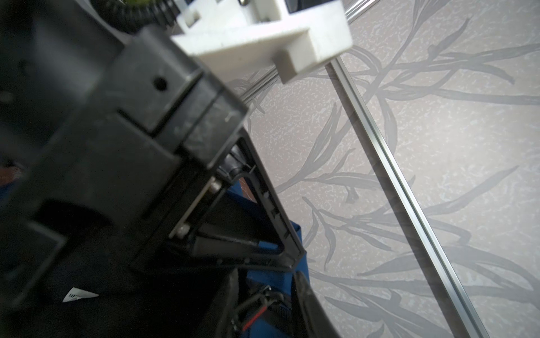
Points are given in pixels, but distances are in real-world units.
The distance separating point [410, 170] and point [326, 281] is roughly 37.2 cm.
Looking at point [97, 52] and point [452, 320], the one further back is point [452, 320].
Point [294, 303] lies at roughly 8.5 cm from the camera.
